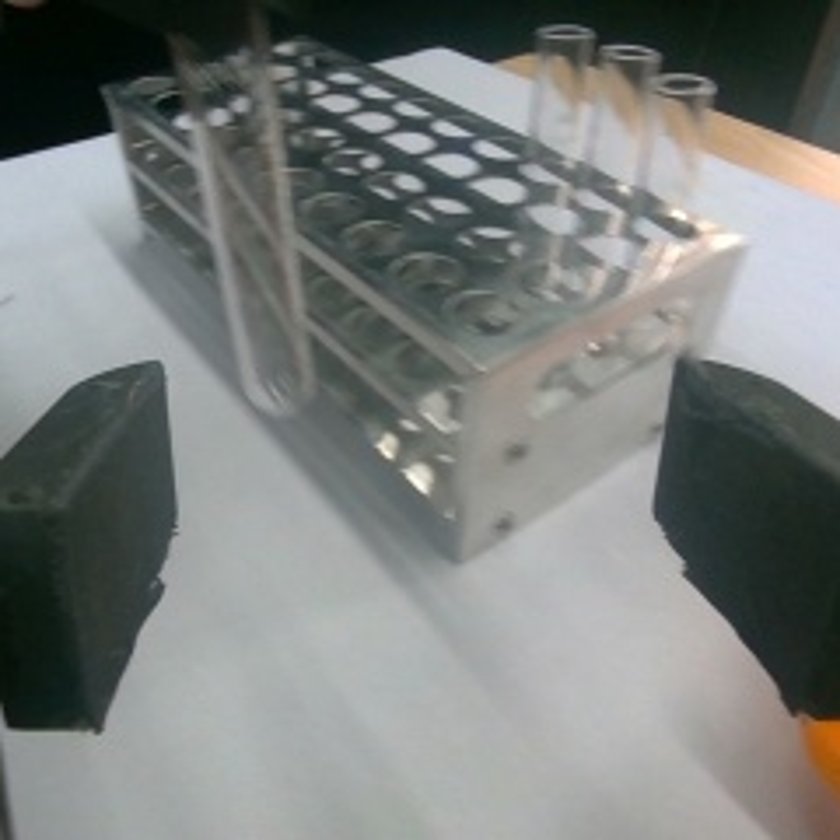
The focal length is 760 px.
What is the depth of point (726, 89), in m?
1.30
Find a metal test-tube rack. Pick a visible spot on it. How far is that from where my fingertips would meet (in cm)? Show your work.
Where the fingertips would meet: at (423, 463), depth ≈ 11.2 cm
Metal test-tube rack: at (495, 362), depth ≈ 17.9 cm
Forward = object depth − fingertip depth = 17.9 − 11.2 = 6.7 cm
Right of the fingertips ≈ 2.2 cm
Down from the fingertips ≈ -2.0 cm
Straight-line distance = √(forward² + right² + down²) = √(6.7² + 2.2² + (-2.0)²) = 7.3 cm
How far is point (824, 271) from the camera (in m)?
0.33
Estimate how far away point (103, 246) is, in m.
0.36
